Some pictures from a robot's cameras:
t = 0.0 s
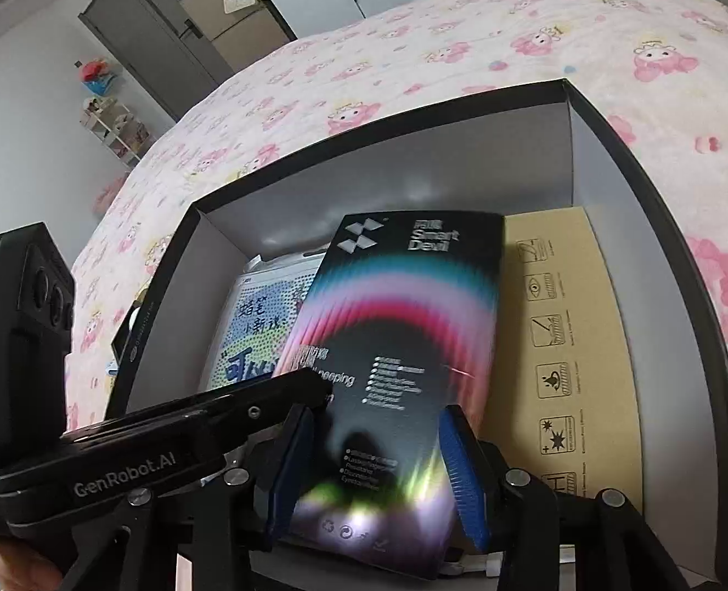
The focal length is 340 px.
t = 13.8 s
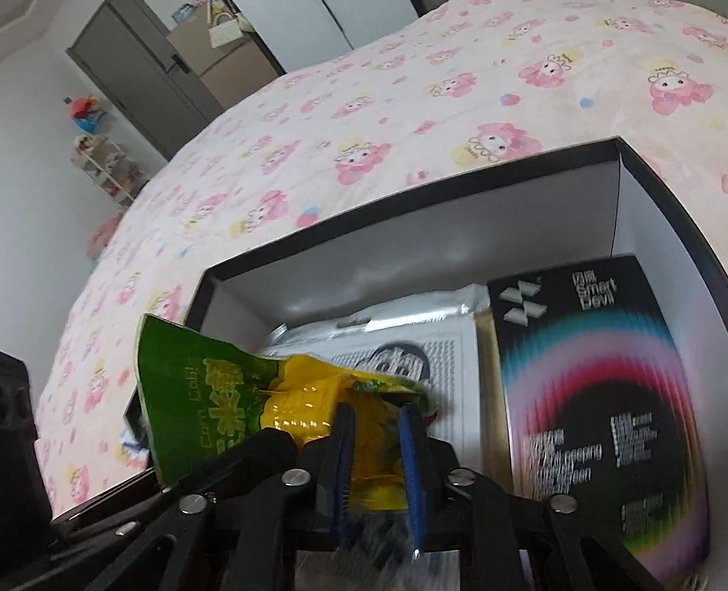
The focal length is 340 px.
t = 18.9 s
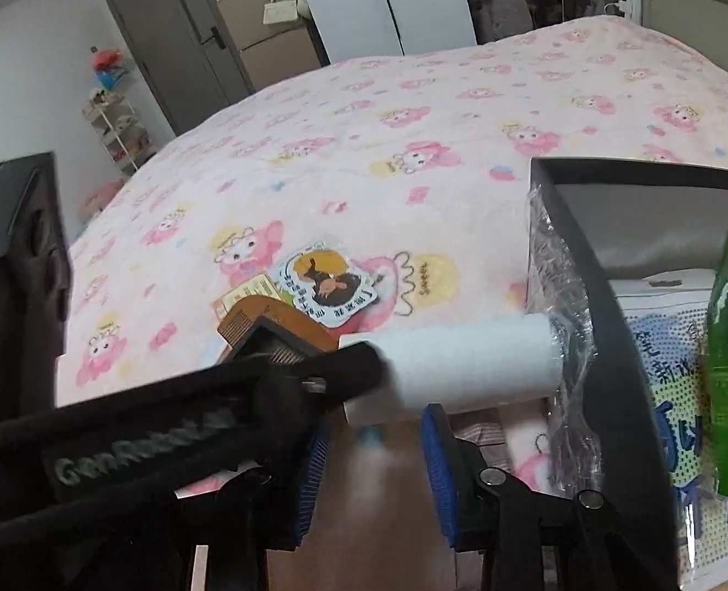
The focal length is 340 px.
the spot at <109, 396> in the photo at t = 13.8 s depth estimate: 404mm
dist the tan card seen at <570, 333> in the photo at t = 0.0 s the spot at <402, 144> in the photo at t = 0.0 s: 149mm
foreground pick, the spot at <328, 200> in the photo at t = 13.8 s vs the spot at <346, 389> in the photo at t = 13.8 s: the spot at <346, 389> in the photo at t = 13.8 s
